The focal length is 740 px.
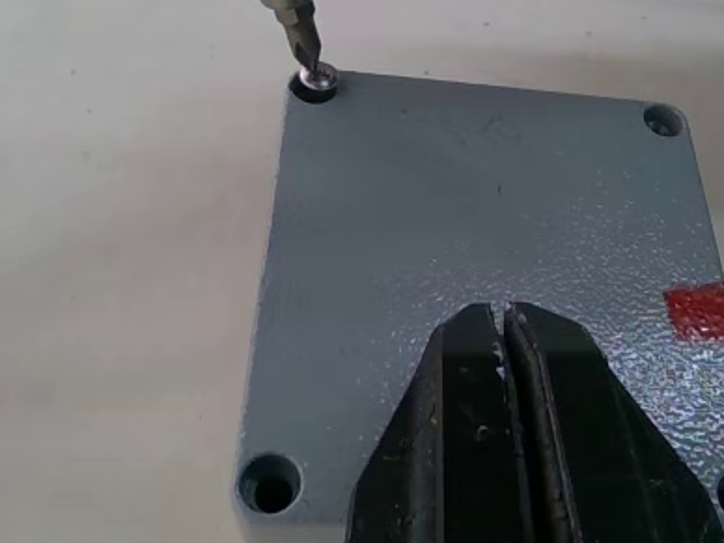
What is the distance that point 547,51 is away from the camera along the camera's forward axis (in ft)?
0.70

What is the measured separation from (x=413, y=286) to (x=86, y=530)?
0.08 meters

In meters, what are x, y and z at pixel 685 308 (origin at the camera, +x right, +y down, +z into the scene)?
(0.048, 0.006, 0.106)

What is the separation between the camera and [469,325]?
91 mm

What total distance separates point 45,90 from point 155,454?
4.09 inches

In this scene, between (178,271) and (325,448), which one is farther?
(178,271)

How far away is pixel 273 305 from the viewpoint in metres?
0.10

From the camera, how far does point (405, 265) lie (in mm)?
106

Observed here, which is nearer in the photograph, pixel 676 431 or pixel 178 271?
pixel 676 431

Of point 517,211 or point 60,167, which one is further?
point 60,167

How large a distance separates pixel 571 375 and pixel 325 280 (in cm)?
4.2

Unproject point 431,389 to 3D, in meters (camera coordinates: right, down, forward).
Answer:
(0.007, 0.012, 0.077)

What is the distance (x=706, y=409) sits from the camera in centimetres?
9.7

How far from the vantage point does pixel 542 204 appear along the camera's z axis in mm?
114

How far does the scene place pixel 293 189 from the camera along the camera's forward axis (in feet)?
0.37

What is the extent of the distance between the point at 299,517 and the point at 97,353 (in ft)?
0.28

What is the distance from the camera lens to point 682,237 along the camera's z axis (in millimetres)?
112
